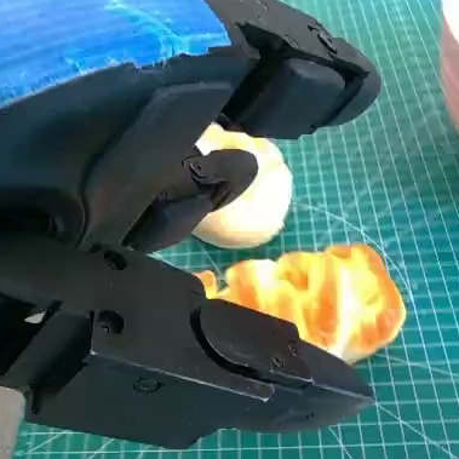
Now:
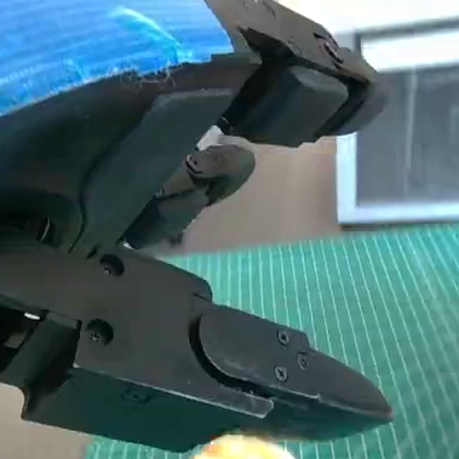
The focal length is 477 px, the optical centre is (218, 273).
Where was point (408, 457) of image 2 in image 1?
[368, 146]
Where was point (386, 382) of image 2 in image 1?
hidden
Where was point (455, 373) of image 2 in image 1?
[419, 86]
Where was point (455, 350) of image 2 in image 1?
[421, 69]
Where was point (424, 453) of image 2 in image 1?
[382, 143]
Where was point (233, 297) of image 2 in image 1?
hidden
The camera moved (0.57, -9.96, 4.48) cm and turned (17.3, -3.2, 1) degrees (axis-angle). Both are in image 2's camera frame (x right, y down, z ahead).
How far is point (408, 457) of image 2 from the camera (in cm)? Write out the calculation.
In image 1: (368, 146)
Lens distortion: small
Without the rotation = (368, 146) rotated by (-17.3, 3.2, -1) degrees = (391, 289)
Parallax in y = 289 − 457 = -168 px
Pixels from centre = 289 − 273 = 16 px
Depth = (focal length × move down − pixels from centre × move ahead) / parallax = (477 × (-9.96) − 16 × 4.48) / (-168) = (-4750.92 − 71.68) / (-168) = -4822.6 / (-168) = 28.7 cm
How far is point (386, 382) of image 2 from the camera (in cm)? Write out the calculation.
In image 1: hidden, so can't triangulate
Depth by eye ≈ 32.3 cm
